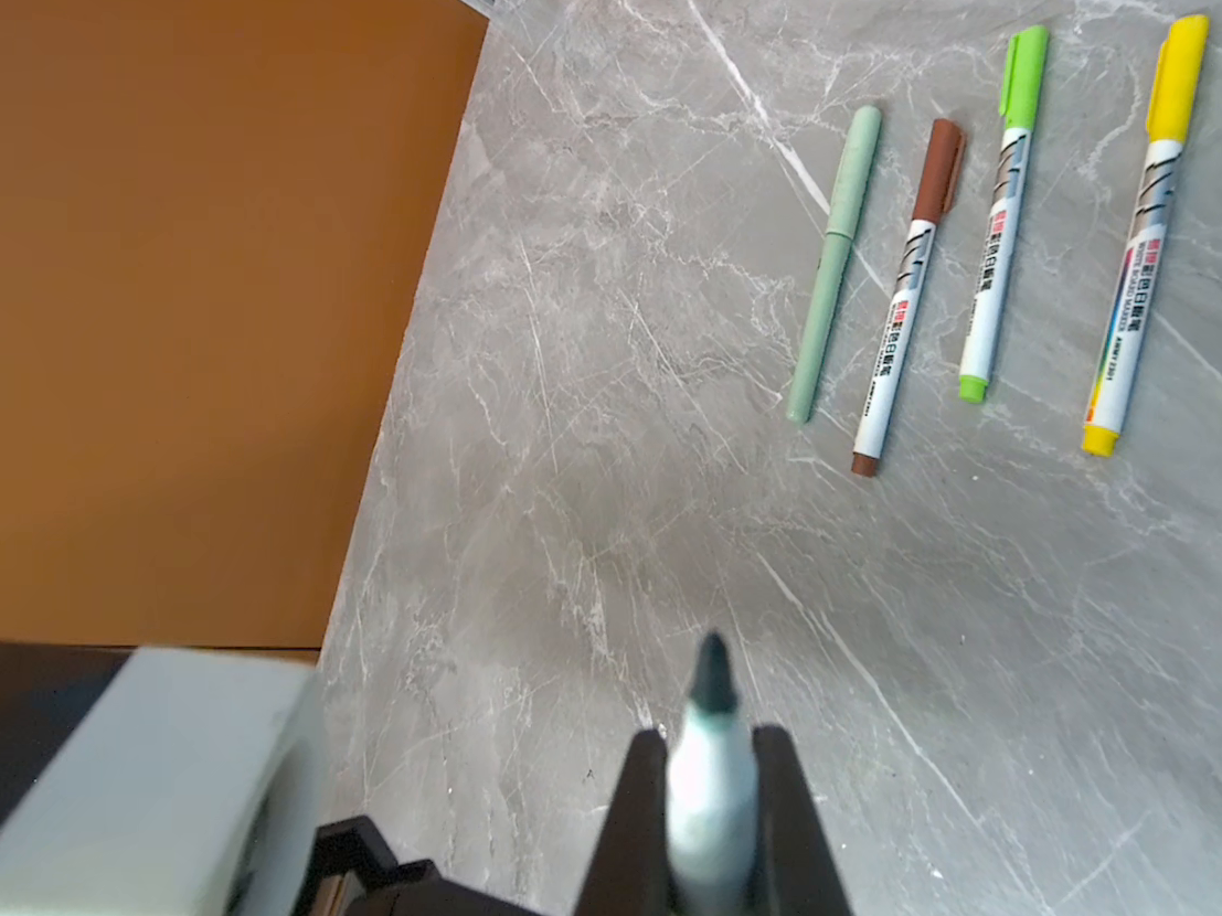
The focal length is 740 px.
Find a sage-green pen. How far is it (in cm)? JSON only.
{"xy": [835, 262], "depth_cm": 33.6}
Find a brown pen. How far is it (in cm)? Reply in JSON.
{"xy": [906, 300], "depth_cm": 30.2}
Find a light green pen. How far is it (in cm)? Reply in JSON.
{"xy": [1000, 217], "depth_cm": 28.2}
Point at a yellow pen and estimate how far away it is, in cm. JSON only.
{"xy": [1144, 240], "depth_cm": 24.4}
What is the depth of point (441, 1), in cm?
71.8
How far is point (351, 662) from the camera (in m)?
0.570
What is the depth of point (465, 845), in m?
0.418
